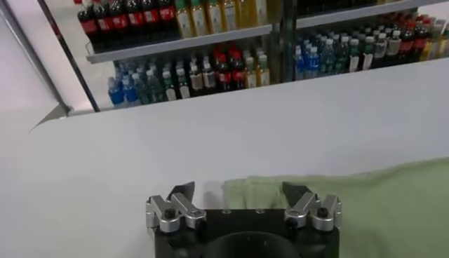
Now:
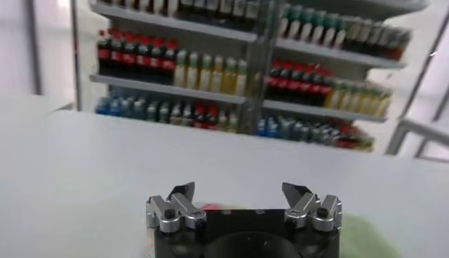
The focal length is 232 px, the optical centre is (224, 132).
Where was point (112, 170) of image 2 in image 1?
[121, 224]
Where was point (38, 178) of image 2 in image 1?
out of view
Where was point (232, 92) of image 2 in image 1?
[253, 22]
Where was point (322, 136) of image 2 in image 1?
[378, 45]
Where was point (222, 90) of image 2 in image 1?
[240, 24]
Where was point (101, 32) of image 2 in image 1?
[78, 1]
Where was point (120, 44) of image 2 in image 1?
[103, 7]
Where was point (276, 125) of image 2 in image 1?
[315, 48]
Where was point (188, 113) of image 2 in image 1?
[207, 65]
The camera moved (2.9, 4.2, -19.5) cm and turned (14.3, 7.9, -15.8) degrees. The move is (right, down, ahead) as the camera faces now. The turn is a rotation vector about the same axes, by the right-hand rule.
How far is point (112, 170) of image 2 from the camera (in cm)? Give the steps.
Match in image 1: (121, 224)
Lens distortion: small
Corrected for the turn = (121, 224) rotated by (-14.3, -7.9, 15.8) degrees = (26, 266)
Parallax in y = 266 - 170 = 96 px
Pixels from centre = 266 - 132 = 134 px
Depth = (focal length * move down - pixels from centre * move ahead) / parallax = (232 * 4.2 - 134 * (-19.5)) / 96 = (974.4 - (-2613)) / 96 = 3587.4 / 96 = 37.4 cm
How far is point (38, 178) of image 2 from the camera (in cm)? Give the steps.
Match in image 1: out of view, so can't triangulate
Depth: about 32.1 cm
